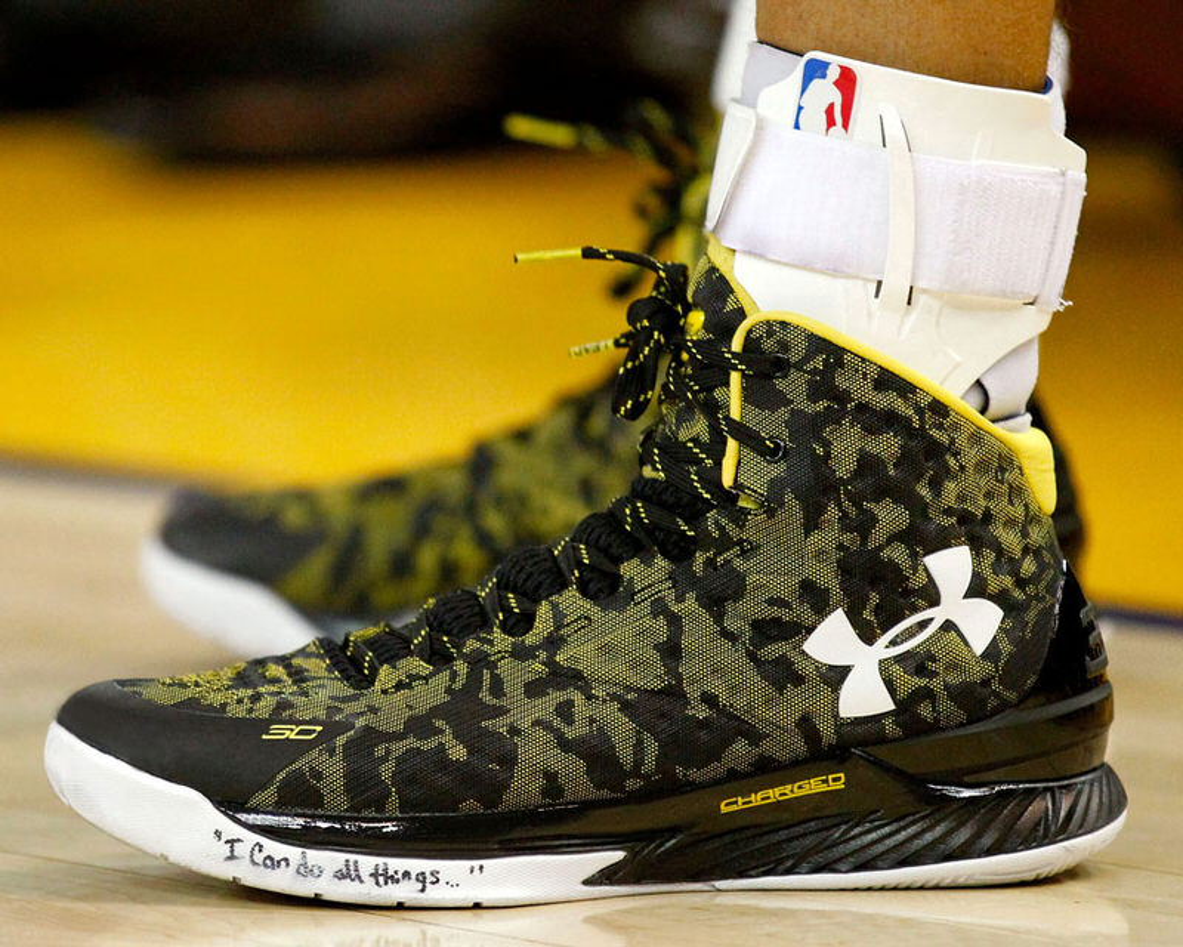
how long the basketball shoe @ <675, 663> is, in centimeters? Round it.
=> Around 30 centimetres
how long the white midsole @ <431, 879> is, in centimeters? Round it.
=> Around 30 centimetres
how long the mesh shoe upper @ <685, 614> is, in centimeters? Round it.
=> Around 28 centimetres
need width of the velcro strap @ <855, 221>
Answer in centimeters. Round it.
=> Around 4 centimetres
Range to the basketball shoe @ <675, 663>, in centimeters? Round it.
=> Around 71 centimetres
